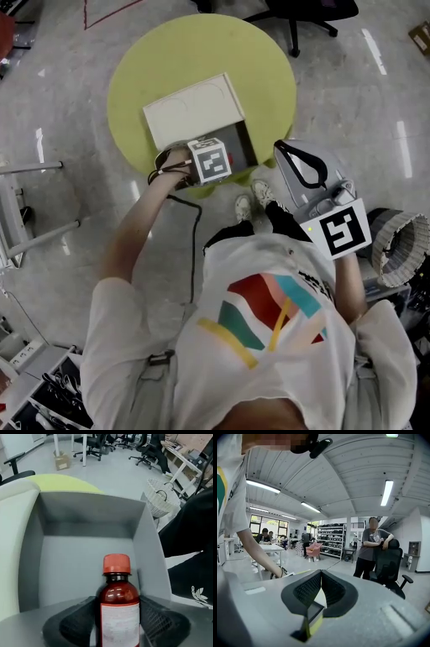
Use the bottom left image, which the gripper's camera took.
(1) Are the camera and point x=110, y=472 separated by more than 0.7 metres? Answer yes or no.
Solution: Yes
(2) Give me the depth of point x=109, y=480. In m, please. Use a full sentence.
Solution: In this image, the depth of point x=109, y=480 is roughly 1.46 metres.
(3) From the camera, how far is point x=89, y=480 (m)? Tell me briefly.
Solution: The range from the camera to point x=89, y=480 is 1.39 metres.
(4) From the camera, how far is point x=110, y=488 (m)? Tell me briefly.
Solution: The image puts point x=110, y=488 at a depth of 1.34 metres.
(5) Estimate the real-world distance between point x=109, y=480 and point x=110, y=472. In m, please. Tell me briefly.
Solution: The distance of point x=109, y=480 from point x=110, y=472 is about 0.32 metres.
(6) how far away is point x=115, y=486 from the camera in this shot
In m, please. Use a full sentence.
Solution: In this image, the depth of point x=115, y=486 is roughly 1.38 metres.
